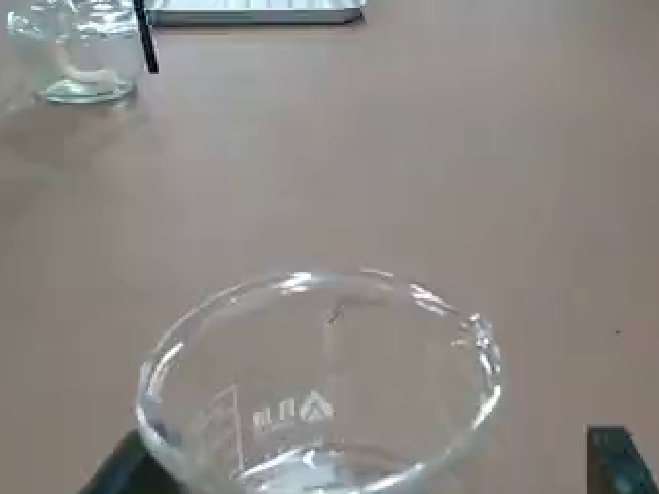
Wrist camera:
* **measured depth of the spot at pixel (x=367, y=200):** 358 mm
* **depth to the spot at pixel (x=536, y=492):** 203 mm
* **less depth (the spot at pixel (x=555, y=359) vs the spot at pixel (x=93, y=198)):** the spot at pixel (x=555, y=359)
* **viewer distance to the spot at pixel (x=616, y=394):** 235 mm
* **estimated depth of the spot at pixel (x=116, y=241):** 331 mm
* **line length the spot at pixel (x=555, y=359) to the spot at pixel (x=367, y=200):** 132 mm
